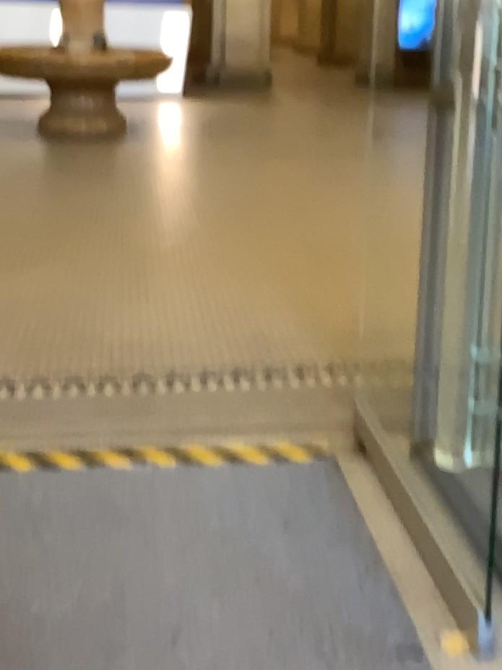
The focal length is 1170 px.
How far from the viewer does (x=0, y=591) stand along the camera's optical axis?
2.90 metres

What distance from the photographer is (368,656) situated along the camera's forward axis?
266 cm

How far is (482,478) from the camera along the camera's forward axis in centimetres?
312

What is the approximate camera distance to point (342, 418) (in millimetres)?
4062

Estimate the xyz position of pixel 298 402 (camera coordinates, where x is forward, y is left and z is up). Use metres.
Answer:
(4.21, -0.17, -0.24)

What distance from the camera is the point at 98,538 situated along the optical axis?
10.4 feet

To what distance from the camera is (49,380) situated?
4.37 meters

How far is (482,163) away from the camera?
2.53 meters

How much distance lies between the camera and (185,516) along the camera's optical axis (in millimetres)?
3310

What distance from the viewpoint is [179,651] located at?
8.72 feet

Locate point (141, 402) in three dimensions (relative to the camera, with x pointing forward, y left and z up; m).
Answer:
(4.19, 0.39, -0.23)
